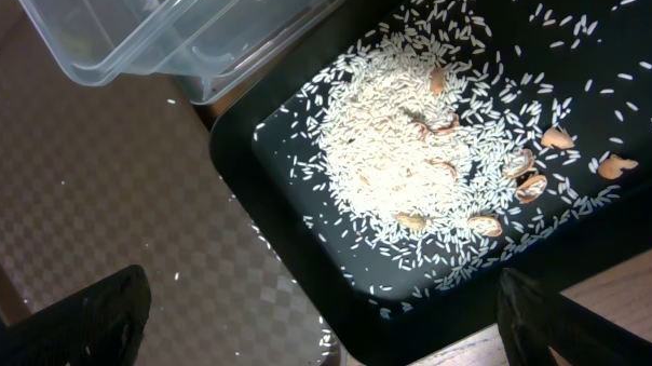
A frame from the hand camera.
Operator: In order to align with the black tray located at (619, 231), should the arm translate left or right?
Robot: right
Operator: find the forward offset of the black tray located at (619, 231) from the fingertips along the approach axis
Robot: ~8.2 cm
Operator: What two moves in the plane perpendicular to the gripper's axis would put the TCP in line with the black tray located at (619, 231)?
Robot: 15.8 cm to the right, 3.4 cm down
